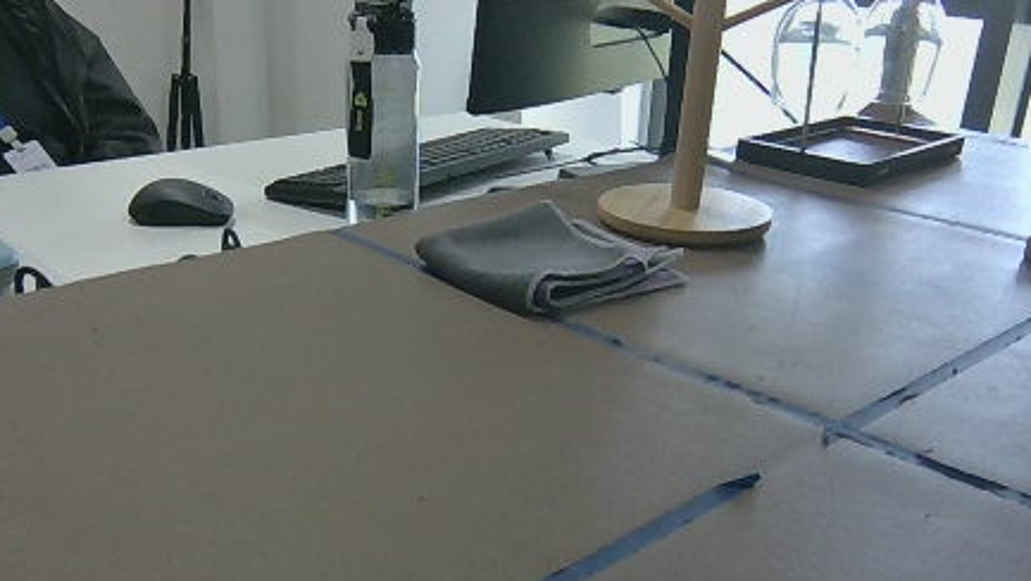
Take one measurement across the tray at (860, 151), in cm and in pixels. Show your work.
Physical span ≈ 17.4 cm
Opposite edges: (753, 136), (939, 162)
Apparent span = √((939 - 753)² + (162 - 136)²) = 188 px
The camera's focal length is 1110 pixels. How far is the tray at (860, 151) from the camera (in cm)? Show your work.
Depth = focal length · physical span / apparent span = 1110 · 17.4 / 188 = 102.7 cm
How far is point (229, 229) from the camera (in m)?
1.120
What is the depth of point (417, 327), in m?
0.622
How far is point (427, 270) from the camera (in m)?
0.711
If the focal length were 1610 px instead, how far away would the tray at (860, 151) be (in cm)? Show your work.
Depth = focal length · physical span / apparent span = 1610 · 17.4 / 188 = 149.0 cm
